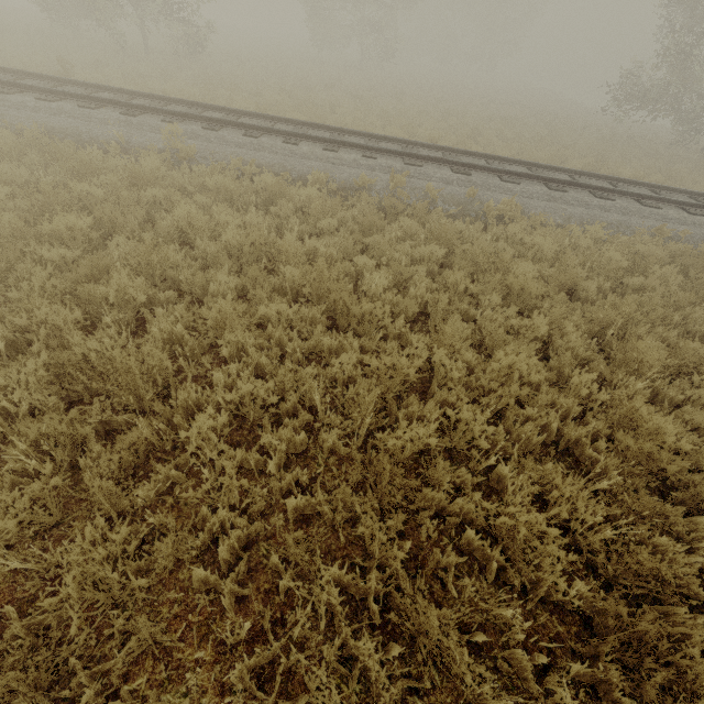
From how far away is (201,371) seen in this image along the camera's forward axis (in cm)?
417

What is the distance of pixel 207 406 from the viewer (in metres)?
3.54

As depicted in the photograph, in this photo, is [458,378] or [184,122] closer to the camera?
[458,378]

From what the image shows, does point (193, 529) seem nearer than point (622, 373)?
Yes

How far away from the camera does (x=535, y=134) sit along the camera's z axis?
1831cm

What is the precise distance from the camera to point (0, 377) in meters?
3.27

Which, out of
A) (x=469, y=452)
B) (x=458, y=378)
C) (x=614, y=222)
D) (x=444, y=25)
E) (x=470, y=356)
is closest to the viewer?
(x=469, y=452)

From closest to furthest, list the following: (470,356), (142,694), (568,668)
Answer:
(142,694), (568,668), (470,356)

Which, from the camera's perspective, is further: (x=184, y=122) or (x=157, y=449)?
(x=184, y=122)

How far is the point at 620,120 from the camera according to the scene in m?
19.4

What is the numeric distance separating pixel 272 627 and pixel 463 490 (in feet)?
6.85

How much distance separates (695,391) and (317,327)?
16.8 feet

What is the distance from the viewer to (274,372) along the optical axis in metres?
4.02

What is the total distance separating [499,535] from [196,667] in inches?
102

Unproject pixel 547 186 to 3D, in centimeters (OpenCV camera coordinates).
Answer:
(553, -469, 997)

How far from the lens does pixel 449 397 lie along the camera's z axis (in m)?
4.16

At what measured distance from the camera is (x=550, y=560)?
288 cm

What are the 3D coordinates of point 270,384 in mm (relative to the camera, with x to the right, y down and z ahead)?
(-846, 335, 3635)

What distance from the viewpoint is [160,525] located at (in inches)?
117

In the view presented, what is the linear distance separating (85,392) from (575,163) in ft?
55.6

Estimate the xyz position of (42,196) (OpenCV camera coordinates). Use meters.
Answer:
(-5.06, -2.54, 5.75)

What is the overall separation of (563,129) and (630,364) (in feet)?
74.2

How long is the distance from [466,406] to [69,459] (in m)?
3.77
